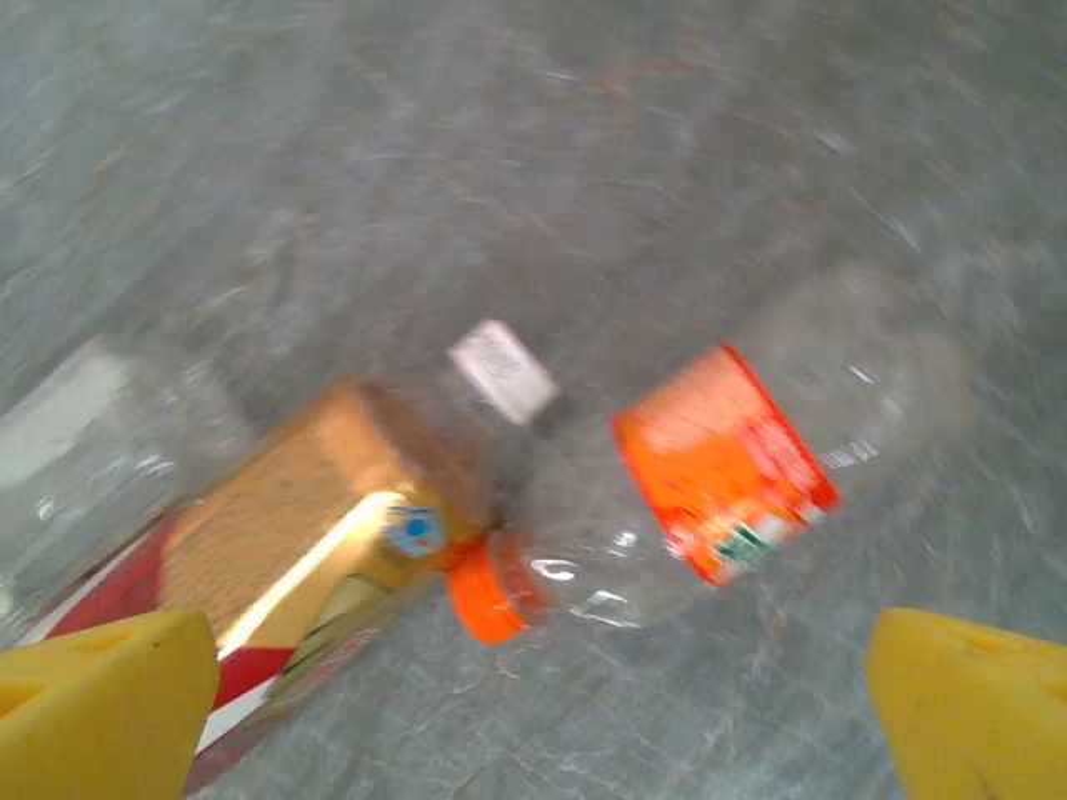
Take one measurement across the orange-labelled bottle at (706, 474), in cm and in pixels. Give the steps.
True size ≈ 5.4 cm
Edge pixels: (655, 390), (759, 561)
Size in the image = sqrt((759 - 655)^2 + (561 - 390)^2) = 200 px
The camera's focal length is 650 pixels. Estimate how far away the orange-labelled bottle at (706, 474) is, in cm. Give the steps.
Distance = focal length * true size / size in the image = 650 * 5.4 / 200 = 17.6 cm
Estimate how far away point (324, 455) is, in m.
0.174
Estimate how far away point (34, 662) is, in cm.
7.4
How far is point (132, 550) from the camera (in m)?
0.188
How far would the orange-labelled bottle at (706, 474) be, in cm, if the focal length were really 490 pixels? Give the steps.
Distance = focal length * true size / size in the image = 490 * 5.4 / 200 = 13.2 cm
